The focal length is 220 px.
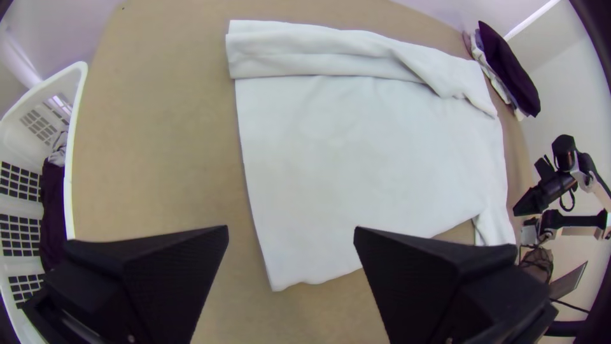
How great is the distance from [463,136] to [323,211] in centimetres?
31.7

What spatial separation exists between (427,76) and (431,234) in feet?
0.878

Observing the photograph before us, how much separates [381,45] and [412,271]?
33.6 cm

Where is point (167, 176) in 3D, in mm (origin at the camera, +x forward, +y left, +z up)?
(204, 129, -1)

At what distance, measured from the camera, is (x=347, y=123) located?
0.259 metres

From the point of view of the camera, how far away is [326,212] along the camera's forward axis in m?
0.232

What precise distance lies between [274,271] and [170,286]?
0.163 meters

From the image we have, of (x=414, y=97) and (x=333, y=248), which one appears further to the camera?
(x=414, y=97)

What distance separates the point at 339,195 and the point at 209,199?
0.454ft

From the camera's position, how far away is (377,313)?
21.9cm

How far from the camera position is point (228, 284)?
0.196m

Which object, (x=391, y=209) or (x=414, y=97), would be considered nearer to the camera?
(x=391, y=209)

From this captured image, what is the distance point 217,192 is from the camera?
0.212 meters

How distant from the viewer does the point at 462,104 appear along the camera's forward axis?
1.107 ft

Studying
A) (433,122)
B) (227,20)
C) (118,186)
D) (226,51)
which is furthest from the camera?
(433,122)

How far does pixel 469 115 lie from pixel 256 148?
17.25 inches

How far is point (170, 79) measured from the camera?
0.225 metres

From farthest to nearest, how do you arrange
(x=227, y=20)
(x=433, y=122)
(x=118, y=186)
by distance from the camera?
(x=433, y=122) > (x=227, y=20) > (x=118, y=186)

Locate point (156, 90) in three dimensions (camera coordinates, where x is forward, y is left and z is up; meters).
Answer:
(0.218, 0.164, 0.106)

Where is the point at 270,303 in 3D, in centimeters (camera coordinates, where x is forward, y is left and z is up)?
(20.0, 2.1, -13.2)

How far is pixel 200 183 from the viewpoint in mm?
210

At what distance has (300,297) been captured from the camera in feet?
0.680
